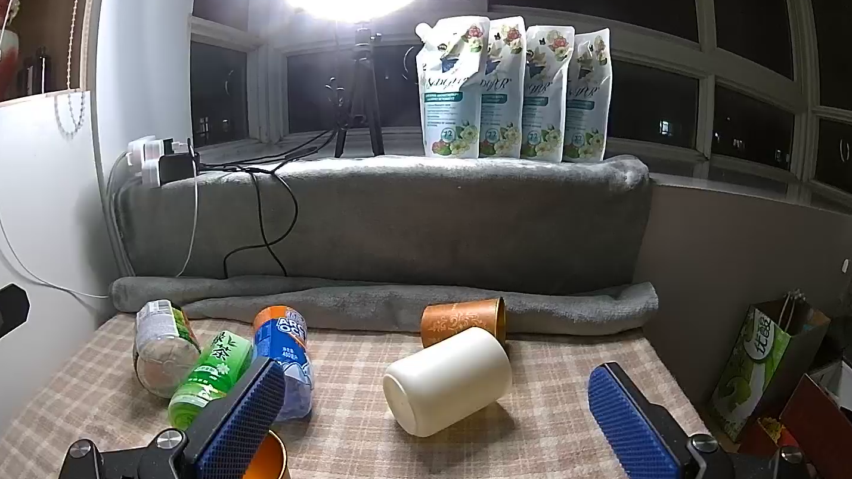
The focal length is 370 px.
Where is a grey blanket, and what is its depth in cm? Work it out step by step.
Pixel: (327, 302)
Edge pixels: (383, 331), (384, 284)
Span in the image = sqrt((384 - 383)^2 + (331 - 284)^2) = 47 px
Actual span ≈ 5.7 cm
Distance from the camera = focal length * actual span / span in the image = 370 * 5.7 / 47 = 44.9 cm
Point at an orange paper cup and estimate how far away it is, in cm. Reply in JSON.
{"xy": [443, 322], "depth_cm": 37.8}
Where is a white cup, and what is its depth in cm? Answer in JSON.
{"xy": [433, 388], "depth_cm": 27.0}
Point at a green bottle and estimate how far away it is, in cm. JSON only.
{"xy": [221, 364], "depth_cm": 29.2}
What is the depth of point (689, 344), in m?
0.50
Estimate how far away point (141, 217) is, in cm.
45.3
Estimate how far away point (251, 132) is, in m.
1.07
